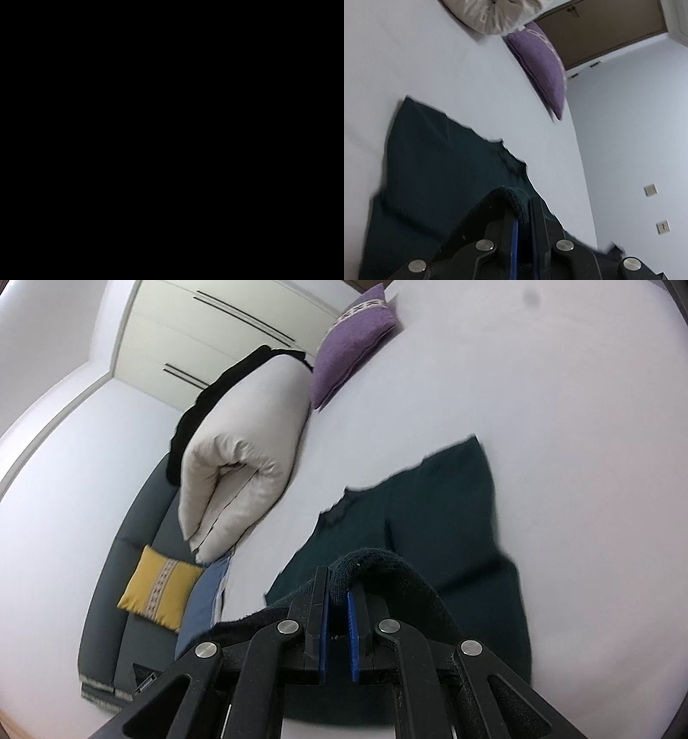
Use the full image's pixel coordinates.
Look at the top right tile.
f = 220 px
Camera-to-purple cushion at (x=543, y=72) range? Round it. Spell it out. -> eighty-six centimetres
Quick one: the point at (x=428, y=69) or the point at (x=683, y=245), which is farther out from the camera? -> the point at (x=683, y=245)
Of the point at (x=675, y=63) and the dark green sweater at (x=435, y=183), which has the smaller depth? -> the dark green sweater at (x=435, y=183)
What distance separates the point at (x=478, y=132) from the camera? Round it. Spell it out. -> forty-two centimetres
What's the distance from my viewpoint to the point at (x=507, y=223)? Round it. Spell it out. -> ten centimetres
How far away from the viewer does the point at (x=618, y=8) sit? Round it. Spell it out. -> two hundred thirty-two centimetres
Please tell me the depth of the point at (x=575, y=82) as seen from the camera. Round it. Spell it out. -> two hundred ninety-two centimetres
